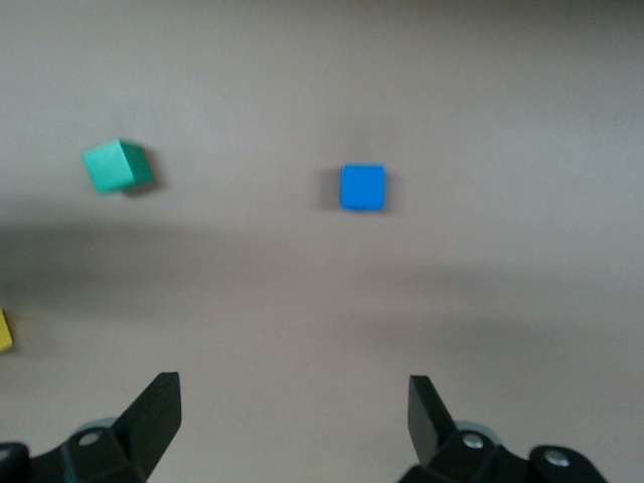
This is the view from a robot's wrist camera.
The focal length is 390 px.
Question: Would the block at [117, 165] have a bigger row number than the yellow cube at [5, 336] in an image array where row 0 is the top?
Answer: no

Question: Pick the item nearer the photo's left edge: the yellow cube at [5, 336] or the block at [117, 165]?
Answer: the yellow cube

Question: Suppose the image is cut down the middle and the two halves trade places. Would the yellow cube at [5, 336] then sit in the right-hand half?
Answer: yes

